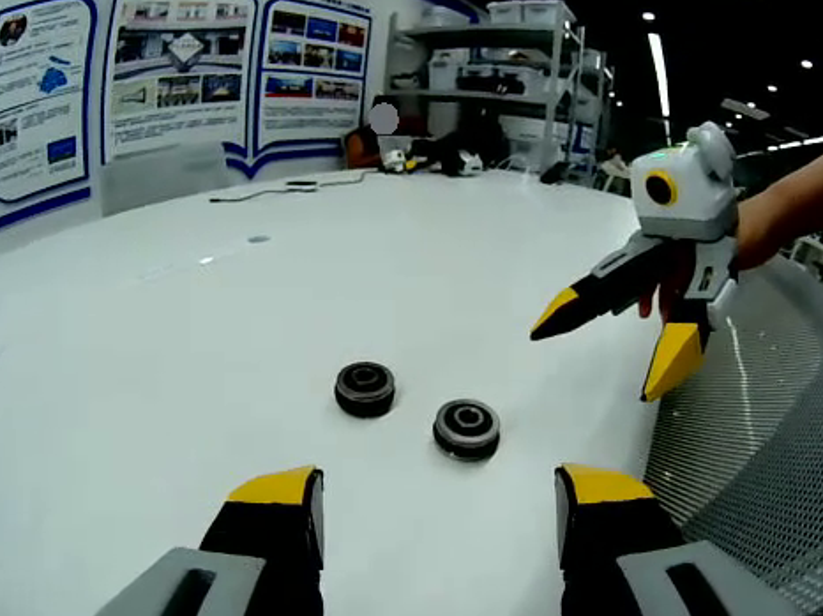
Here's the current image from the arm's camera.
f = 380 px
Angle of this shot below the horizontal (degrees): 28
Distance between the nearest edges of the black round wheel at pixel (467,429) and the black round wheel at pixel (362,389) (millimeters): 36
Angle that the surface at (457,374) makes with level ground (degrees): 0
